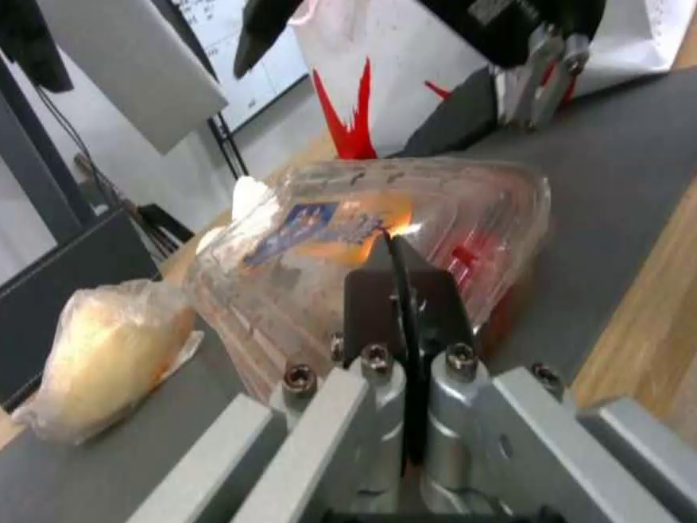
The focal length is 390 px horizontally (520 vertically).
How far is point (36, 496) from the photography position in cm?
23.8

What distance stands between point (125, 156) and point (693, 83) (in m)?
2.909

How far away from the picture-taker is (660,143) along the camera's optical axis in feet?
0.501

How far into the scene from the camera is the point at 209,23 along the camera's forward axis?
8.317 feet

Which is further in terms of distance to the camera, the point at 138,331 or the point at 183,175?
the point at 183,175

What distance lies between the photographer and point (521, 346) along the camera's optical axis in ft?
0.402

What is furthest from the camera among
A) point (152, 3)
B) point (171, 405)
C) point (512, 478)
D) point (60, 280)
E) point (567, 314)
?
point (152, 3)

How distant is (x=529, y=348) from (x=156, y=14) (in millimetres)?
1615

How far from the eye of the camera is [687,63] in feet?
0.607

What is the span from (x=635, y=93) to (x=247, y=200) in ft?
0.870

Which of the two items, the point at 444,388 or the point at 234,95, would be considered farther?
the point at 234,95

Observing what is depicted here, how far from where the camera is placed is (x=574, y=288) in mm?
126

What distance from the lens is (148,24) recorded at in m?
1.389

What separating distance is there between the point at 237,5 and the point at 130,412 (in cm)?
279.3

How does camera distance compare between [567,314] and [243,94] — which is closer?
[567,314]

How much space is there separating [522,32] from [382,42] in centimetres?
13.5

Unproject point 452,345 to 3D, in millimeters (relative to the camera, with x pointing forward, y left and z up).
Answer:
(98, -27, -16)

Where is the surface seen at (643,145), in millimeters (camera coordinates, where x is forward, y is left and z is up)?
(158, -126, 37)

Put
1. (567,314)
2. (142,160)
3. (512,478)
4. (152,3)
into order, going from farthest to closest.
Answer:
(142,160) > (152,3) > (567,314) > (512,478)

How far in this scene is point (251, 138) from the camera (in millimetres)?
2928

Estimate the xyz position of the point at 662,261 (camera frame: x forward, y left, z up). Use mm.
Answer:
(116, -98, 0)

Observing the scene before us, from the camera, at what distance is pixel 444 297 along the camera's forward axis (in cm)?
11.7

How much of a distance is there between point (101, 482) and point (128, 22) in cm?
154.3
